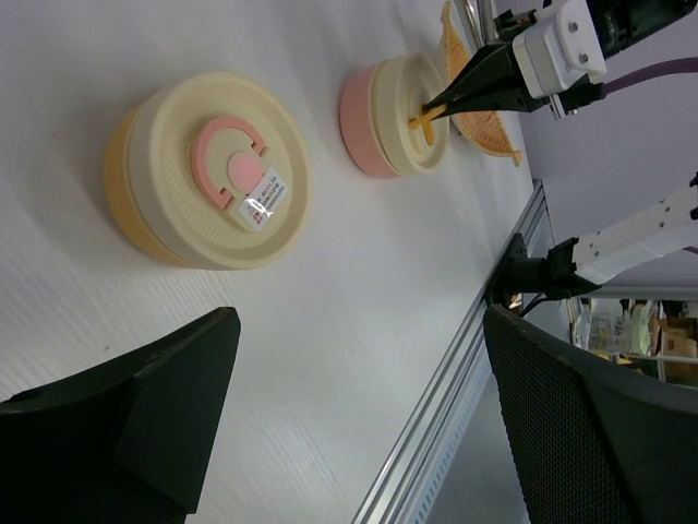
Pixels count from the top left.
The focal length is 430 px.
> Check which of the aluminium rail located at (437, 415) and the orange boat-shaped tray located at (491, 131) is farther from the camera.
The more distant is the orange boat-shaped tray.
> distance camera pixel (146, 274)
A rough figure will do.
That's 0.27 m.
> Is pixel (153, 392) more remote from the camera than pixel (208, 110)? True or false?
False.
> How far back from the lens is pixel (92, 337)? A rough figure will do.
Somewhere near 0.25 m.
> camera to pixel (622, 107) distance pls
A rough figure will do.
I'd say 0.79 m.
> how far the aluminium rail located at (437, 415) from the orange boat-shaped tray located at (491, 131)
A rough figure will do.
Best guess: 0.43 m.
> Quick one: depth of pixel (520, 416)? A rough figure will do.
It's roughly 0.12 m from the lens.
